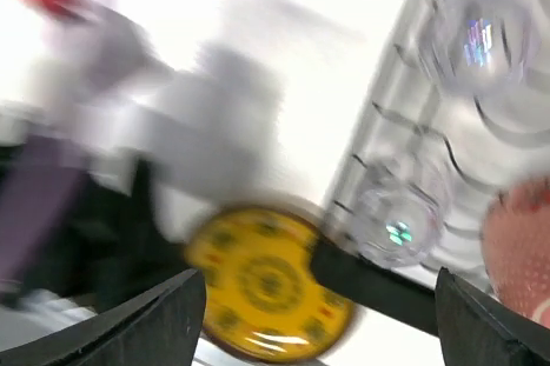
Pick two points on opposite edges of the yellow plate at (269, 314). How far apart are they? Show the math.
Actual span ≈ 14.2 cm
Edges: (226, 211), (300, 360)
Span in the image = √((300 − 226)² + (360 − 211)²) = 166 px
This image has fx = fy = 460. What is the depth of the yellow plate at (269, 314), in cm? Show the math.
Depth = focal length × actual span / span in the image = 460 × 14.2 / 166 = 39.3 cm
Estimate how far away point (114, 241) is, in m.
0.24
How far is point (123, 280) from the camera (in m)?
0.25
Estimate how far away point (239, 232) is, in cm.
36.7
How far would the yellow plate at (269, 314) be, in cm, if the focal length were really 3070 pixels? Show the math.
Depth = focal length × actual span / span in the image = 3070 × 14.2 / 166 = 262.6 cm
